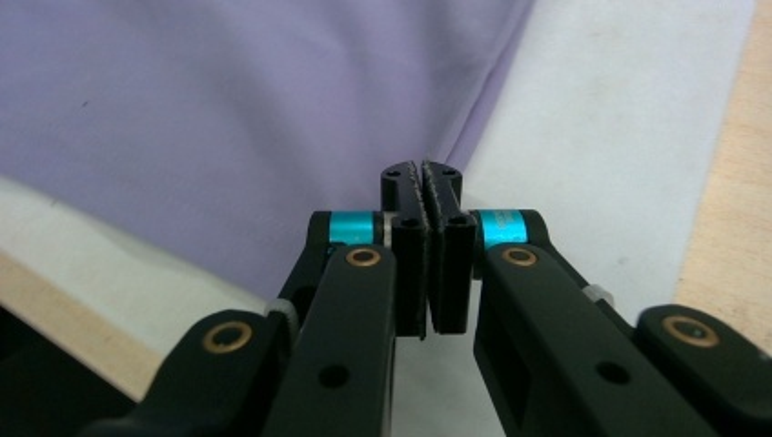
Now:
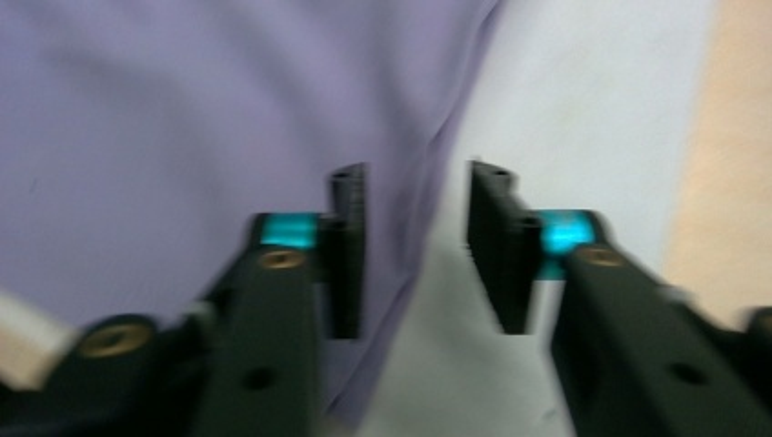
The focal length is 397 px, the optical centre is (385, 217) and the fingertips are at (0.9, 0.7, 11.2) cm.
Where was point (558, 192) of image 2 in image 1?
[584, 171]
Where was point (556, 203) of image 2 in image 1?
[577, 185]
